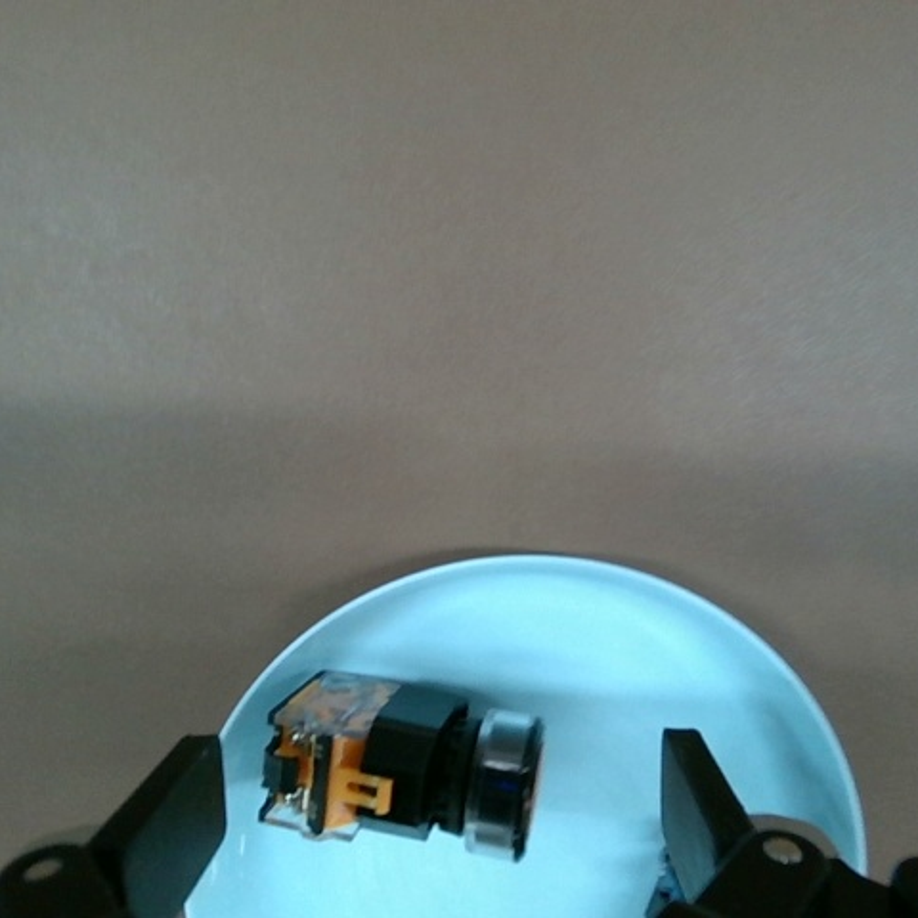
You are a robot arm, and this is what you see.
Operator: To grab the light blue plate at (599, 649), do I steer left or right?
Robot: right
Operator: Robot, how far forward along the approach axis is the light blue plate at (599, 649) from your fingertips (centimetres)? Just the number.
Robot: 5
